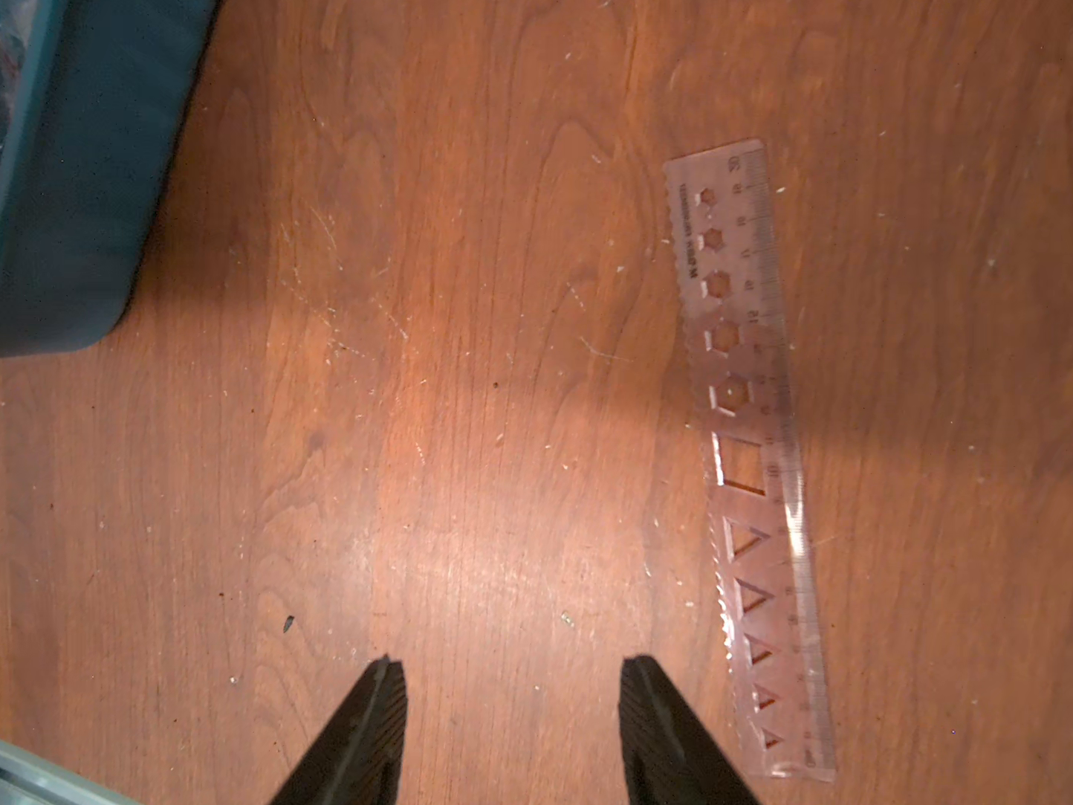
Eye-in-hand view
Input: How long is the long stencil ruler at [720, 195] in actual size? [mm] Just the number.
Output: 210
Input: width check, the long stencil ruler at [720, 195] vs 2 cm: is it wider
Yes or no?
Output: yes
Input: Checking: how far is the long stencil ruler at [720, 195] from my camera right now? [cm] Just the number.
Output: 16.9
